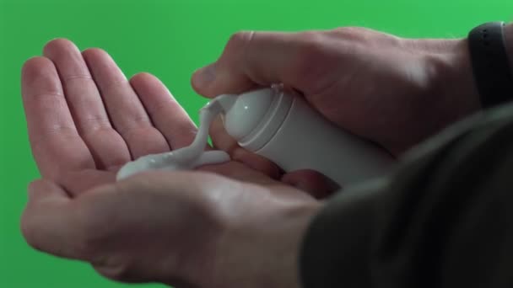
Input: please estimate depth for the bottle nozzle at (221, 104)
Measure in cm. Round it. Just the number.
Output: 66
Input: Compare the depth of the spot at pixel (94, 122) and the spot at pixel (439, 210); which is closer to the camera?
Output: spot at pixel (439, 210)
Input: Determine whether the spot at pixel (143, 101) is located at a distance greater than 200cm from the camera. (Y/N)
Output: N
Input: What's the camera's distance to the spot at pixel (364, 116)? Measure in cm. Round it. Just the number.
Output: 67
Input: Distance of the bottle nozzle at (221, 104) relative to the spot at pixel (364, 116)? Measure in cm. Round it. Just the number.
Output: 10
